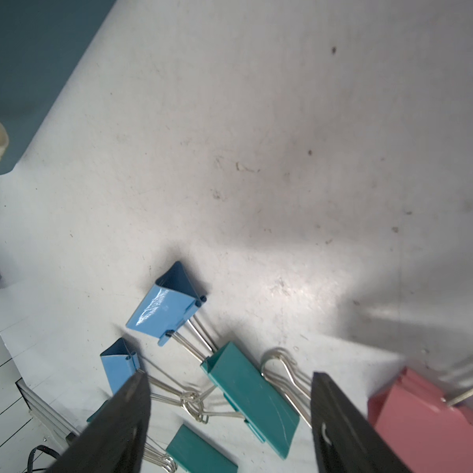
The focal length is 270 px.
the pink clip at (434, 418) lateral position vs fingertips: 66 mm right
the teal clip at (250, 392) from gripper fingertips: 37 mm
